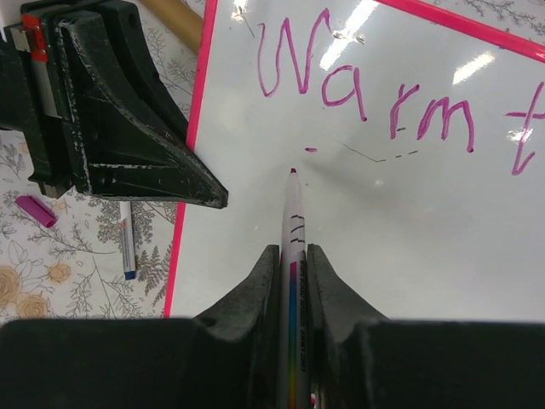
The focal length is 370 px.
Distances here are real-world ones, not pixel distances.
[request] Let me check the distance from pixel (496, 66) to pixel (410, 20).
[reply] 4.3 centimeters
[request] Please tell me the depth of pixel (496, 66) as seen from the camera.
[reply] 15.8 centimeters
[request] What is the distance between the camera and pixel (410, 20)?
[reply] 16.1 centimeters
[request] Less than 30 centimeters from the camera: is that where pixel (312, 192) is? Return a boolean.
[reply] true
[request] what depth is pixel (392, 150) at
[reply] 19.0 centimeters
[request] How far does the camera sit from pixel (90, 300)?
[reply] 36.0 centimeters
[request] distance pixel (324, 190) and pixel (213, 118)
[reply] 7.5 centimeters
